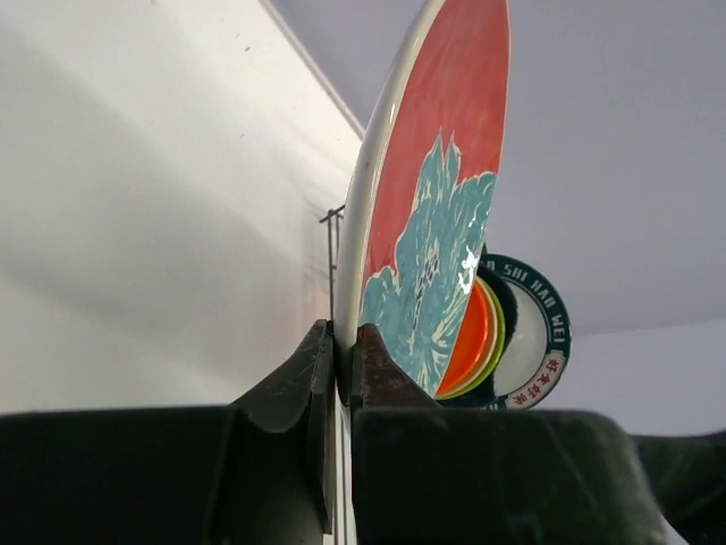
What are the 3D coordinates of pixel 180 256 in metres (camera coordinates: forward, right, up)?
(0.316, -0.132, 0.016)

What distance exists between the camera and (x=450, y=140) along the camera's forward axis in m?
0.21

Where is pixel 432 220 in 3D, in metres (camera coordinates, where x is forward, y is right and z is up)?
(0.216, 0.032, 0.028)

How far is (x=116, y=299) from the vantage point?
0.27m

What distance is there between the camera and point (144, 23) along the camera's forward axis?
331mm

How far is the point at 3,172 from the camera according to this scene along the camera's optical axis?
0.758 ft

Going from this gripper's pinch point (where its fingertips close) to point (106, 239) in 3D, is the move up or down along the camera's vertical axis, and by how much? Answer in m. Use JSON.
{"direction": "up", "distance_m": 0.041}

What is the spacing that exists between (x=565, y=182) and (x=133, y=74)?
1.908ft

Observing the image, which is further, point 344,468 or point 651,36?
point 651,36

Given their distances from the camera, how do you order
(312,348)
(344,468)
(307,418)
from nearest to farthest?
(307,418) < (312,348) < (344,468)

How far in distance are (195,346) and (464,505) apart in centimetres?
31.0

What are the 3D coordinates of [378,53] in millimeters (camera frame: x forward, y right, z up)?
(539, 15, 275)

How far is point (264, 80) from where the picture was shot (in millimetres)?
444

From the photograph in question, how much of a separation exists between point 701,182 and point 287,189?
589 mm

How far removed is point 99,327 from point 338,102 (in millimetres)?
430

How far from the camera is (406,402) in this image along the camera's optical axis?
0.262 ft

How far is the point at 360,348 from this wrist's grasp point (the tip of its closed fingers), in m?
0.04

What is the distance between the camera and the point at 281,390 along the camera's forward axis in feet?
0.28

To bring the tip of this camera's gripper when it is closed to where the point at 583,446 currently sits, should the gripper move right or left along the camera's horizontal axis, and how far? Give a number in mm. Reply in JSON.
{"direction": "right", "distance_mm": 21}

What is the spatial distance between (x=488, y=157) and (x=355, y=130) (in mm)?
404

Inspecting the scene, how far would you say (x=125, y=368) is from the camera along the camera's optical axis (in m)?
0.27

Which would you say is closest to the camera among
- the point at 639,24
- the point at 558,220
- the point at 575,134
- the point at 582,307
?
the point at 639,24

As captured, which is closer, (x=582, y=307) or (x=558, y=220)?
(x=558, y=220)

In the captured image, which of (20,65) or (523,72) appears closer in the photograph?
(20,65)

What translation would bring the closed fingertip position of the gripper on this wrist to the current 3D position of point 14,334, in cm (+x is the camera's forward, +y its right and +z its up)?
(7.1, -17.1, -1.2)

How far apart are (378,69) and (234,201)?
0.30 m

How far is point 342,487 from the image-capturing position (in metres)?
0.41
